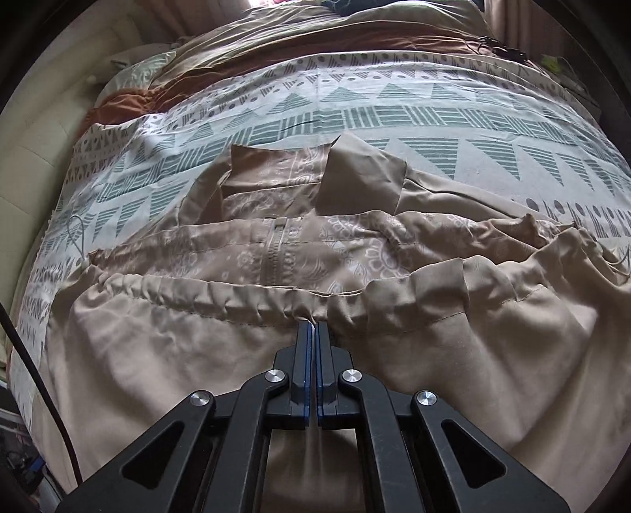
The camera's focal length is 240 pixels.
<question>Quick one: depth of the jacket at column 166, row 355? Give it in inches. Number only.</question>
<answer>5.2</answer>
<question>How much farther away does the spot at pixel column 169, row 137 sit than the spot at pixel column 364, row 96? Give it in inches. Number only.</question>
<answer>2.1</answer>
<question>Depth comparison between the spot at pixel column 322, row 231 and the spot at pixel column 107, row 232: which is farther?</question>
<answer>spot at pixel column 107, row 232</answer>
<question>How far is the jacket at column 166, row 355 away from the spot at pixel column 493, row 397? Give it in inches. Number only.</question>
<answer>7.5</answer>
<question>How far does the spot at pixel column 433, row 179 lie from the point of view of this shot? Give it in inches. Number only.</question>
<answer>7.0</answer>
